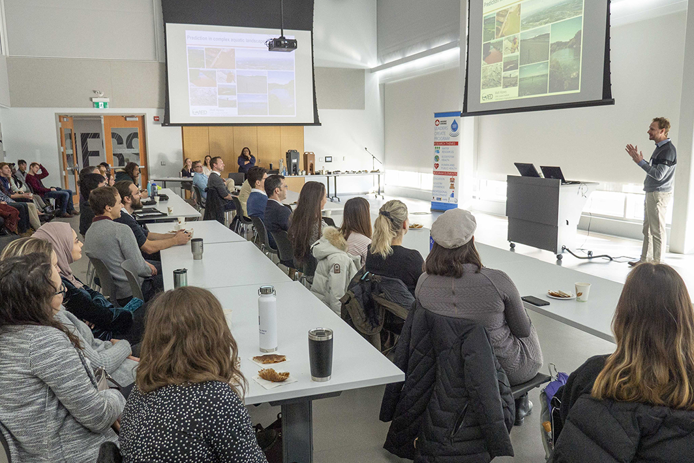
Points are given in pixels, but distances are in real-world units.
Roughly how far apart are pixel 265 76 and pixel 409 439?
448 inches

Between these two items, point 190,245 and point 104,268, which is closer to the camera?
point 104,268

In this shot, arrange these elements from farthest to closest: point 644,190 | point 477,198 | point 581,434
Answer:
point 477,198, point 644,190, point 581,434

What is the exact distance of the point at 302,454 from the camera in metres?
1.87

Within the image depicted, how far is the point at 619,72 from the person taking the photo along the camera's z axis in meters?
7.42

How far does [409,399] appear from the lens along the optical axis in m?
2.14

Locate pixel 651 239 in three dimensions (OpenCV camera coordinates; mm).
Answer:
(3257, 91, 5864)

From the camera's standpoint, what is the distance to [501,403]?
199 cm

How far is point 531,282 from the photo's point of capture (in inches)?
119

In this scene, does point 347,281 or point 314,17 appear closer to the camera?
point 347,281

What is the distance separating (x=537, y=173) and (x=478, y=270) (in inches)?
187

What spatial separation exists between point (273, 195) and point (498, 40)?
16.1ft

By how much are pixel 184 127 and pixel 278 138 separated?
2276mm

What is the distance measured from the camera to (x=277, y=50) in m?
11.2

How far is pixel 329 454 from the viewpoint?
2.49 metres

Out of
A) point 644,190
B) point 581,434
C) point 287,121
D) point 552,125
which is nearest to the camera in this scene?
point 581,434

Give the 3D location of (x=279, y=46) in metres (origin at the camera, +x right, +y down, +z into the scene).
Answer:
(-1.21, -3.32, 9.73)

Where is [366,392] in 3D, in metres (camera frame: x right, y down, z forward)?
(0.12, 0.94, 3.16)

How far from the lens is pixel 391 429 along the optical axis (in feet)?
7.58

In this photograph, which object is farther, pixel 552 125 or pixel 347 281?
pixel 552 125

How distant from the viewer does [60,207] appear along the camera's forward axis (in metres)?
10.4

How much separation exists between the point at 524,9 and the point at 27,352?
7.57 m

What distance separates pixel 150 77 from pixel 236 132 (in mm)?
2263
